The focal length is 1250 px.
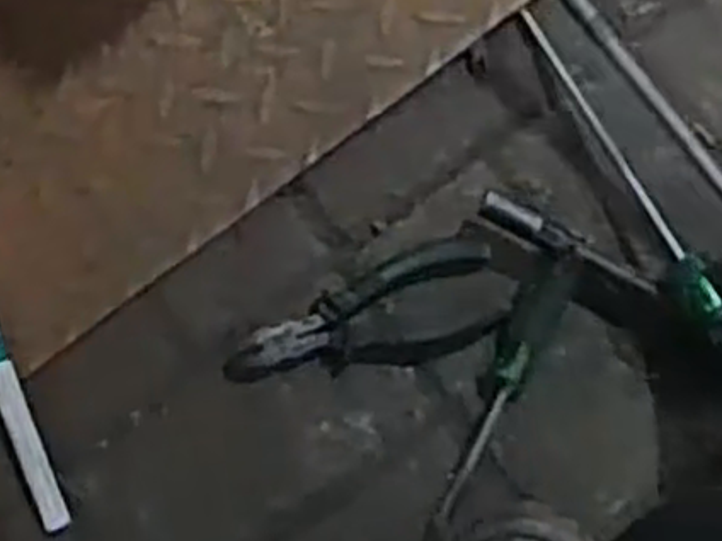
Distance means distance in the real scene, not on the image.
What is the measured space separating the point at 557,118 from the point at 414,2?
10.8 cm

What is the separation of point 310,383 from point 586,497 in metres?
0.169

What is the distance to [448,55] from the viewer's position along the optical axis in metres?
0.731

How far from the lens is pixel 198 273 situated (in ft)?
2.394

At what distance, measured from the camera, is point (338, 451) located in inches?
28.40

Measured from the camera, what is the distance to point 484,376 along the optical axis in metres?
0.721

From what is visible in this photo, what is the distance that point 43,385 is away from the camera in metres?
0.726

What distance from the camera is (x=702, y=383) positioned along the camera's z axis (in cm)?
69.8

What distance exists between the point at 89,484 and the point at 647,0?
43.4 cm

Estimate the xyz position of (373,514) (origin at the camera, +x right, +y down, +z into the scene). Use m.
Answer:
(0.007, 0.139, 0.721)

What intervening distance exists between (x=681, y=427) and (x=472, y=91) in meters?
0.226

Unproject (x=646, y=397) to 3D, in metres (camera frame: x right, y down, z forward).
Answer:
(0.162, 0.072, 0.719)

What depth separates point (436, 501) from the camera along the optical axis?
0.722m

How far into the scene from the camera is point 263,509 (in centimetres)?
72.4

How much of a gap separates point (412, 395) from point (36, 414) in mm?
217

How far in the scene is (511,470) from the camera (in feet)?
2.390

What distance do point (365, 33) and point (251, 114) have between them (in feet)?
0.272

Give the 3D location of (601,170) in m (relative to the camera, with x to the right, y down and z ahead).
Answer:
(0.139, -0.057, 0.721)
